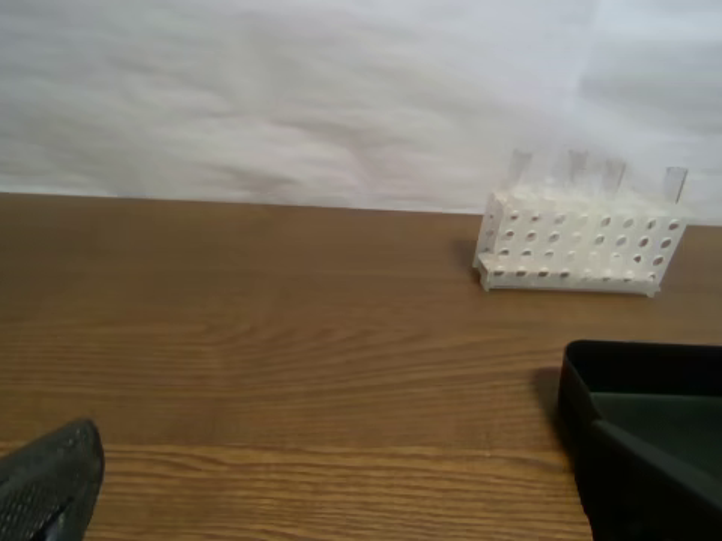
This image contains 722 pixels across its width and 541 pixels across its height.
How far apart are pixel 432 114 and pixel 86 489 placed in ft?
1.833

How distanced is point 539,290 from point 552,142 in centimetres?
21.9

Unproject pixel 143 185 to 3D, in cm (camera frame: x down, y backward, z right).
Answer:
(-10.8, -60.7, -27.8)

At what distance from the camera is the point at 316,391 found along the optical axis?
34.8cm

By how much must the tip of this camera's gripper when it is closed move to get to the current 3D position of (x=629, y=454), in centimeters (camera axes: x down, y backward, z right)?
(-0.5, 1.4, 4.9)

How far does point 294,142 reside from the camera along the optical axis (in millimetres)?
591

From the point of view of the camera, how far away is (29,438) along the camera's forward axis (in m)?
0.289

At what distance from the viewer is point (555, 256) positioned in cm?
46.6

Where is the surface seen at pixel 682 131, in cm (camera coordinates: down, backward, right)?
(-16.9, -61.1, 39.0)

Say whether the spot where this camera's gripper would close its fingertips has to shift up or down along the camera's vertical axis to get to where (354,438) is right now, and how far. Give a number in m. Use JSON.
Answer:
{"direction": "down", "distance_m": 0.072}

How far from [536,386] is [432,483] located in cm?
12.6

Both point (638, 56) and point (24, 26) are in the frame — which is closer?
point (24, 26)

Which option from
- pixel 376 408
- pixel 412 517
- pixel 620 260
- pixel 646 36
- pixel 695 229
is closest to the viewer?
pixel 412 517

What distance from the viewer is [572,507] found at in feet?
0.937

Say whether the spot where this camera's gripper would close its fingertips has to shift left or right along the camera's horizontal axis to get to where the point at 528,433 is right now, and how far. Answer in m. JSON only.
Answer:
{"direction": "right", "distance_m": 0.117}

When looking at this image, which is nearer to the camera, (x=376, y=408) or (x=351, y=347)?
(x=376, y=408)

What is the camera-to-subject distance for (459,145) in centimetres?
60.4

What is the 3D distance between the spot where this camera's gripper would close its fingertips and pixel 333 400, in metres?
0.252

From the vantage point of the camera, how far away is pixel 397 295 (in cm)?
46.6

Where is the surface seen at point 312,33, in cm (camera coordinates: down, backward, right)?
(-25.9, -53.0, -5.4)

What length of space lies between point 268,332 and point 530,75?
1.376 ft

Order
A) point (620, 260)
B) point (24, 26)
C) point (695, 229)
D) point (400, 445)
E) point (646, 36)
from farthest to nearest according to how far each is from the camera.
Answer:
point (695, 229) > point (646, 36) > point (24, 26) > point (620, 260) > point (400, 445)

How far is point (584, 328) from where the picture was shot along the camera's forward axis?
0.444m

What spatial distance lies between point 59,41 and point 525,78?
0.525 m

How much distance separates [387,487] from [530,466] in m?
0.093

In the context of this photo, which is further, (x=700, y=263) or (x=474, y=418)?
(x=700, y=263)

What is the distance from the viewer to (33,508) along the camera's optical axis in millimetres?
77
